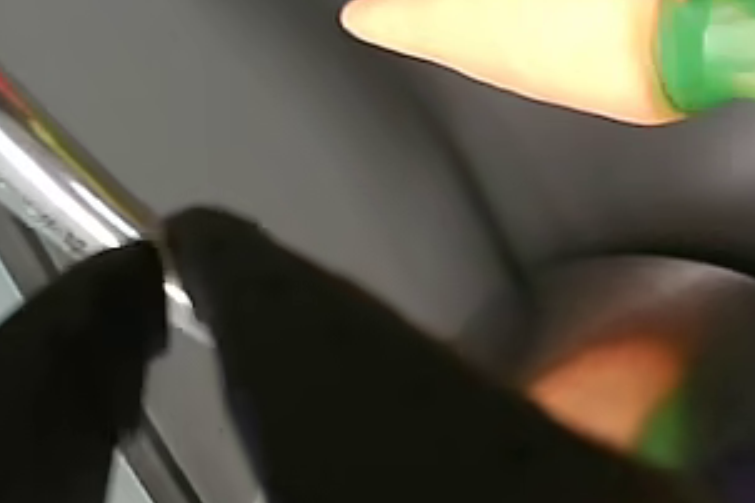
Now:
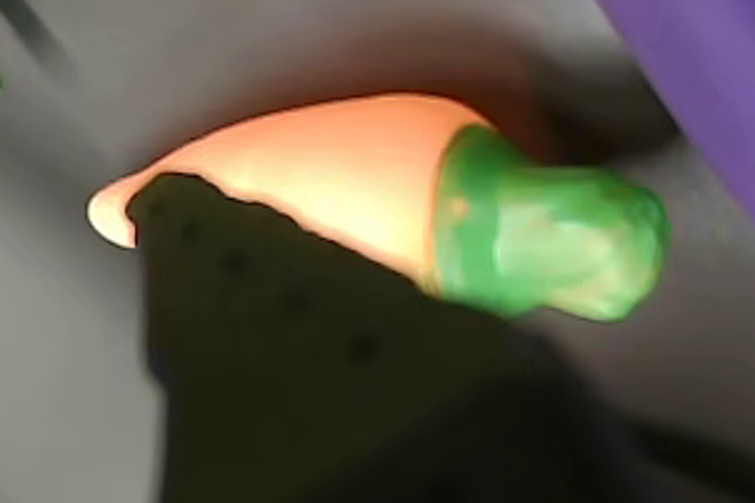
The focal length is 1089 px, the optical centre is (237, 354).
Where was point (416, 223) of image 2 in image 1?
[643, 4]
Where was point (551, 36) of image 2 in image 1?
out of view
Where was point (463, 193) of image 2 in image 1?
out of view
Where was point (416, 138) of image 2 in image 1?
out of view
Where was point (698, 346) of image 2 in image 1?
out of view
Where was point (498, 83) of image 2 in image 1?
out of view
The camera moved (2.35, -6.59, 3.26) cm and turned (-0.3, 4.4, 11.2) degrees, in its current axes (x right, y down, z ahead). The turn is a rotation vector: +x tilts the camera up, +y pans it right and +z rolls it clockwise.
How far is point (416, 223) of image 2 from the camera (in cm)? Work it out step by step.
Same point in image 1: (643, 4)
Lens distortion: too large to triangulate
Depth ≈ 17.4 cm
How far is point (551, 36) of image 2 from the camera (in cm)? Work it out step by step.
Same point in image 1: out of view, so can't triangulate
Depth ≈ 17.6 cm
